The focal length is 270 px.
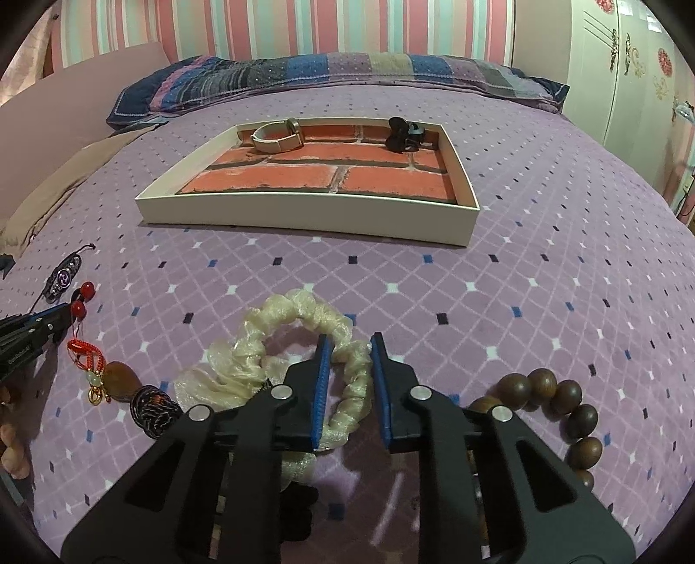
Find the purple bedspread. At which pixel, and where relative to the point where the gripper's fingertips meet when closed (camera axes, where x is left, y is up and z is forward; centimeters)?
[521,260], offset (-13.7, 4.9, 5.1)

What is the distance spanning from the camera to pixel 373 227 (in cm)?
19.5

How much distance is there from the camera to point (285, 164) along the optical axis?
30.6 centimetres

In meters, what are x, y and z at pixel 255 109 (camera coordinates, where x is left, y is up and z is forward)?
(0.250, 0.456, 0.603)

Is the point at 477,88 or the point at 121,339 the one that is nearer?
the point at 121,339

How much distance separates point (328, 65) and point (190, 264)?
1.00 meters

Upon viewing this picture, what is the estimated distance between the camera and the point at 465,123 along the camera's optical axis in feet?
1.47

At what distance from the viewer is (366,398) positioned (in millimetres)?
103

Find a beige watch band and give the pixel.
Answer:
(278,136)

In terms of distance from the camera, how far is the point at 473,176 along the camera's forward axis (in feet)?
0.93

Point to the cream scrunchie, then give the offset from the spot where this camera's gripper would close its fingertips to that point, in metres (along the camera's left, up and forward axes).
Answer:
(278,321), offset (0.032, 0.016, -0.011)

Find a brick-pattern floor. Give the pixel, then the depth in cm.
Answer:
[313,216], 19.7 cm

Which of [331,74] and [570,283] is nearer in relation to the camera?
[570,283]

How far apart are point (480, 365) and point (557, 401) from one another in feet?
0.17

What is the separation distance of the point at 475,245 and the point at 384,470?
0.17 meters

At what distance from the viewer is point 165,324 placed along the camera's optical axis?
0.15 meters

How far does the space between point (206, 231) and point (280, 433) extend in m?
0.21

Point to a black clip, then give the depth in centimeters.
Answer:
(401, 129), 30.6 centimeters

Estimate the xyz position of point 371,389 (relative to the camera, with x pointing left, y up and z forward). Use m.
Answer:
(-0.010, -0.047, 0.105)

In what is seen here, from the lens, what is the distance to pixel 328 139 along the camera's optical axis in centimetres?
36.5

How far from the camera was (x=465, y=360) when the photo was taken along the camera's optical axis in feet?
0.42

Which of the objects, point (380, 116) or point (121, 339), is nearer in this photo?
point (121, 339)
